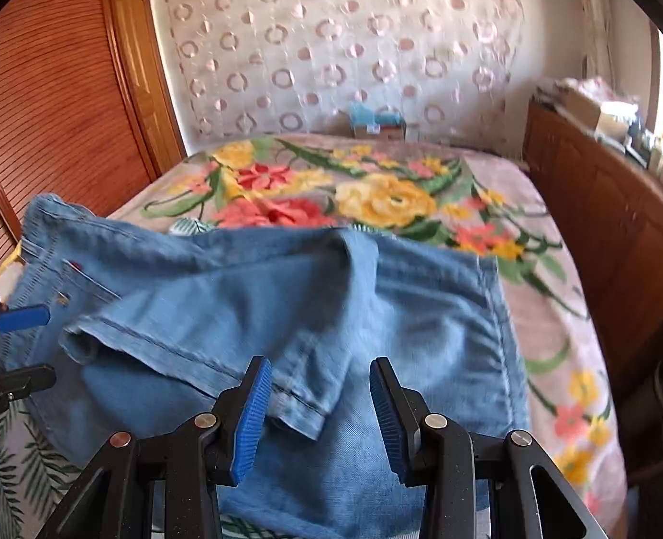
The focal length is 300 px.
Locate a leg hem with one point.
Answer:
[299, 405]

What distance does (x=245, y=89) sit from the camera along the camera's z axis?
5.518 ft

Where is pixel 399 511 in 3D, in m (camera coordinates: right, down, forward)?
(0.040, 0.132, 0.125)

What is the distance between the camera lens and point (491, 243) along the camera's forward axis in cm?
69.7

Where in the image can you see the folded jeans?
(251, 299)

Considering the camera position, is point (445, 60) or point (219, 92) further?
point (219, 92)

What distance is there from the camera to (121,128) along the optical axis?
0.92 metres

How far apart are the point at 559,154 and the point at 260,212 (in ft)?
4.93

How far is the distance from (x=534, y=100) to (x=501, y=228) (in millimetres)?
1335

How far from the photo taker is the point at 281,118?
1.79 m

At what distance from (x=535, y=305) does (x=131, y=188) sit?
4.646ft

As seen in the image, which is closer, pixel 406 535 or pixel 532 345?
pixel 406 535

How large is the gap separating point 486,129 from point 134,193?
191.1 cm

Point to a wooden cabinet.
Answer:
[610,204]

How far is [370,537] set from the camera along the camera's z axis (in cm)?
11.5

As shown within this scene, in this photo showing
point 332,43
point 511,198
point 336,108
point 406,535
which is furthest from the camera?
point 336,108

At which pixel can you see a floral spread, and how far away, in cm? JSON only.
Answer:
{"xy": [370, 194], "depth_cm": 89.3}

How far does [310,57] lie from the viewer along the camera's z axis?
4.911 ft

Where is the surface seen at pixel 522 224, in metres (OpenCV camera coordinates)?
(0.552, -0.140, 0.751)

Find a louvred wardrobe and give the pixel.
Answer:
[36,108]

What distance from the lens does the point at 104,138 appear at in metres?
0.84

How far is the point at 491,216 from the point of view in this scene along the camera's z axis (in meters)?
0.79

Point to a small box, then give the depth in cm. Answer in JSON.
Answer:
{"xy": [375, 122], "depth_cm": 159.3}
